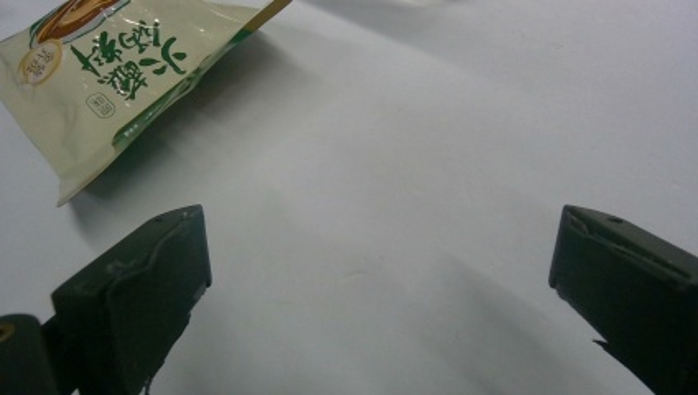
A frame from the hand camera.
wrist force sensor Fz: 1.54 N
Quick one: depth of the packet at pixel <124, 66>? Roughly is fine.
0.18 m.
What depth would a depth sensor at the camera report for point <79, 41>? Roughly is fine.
0.19 m.
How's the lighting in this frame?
Dim, with soft shadows
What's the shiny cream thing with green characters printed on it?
It's a sealed plastic packet, probably food, with Chinese text on the front.
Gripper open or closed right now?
Open
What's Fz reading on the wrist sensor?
1.54 N
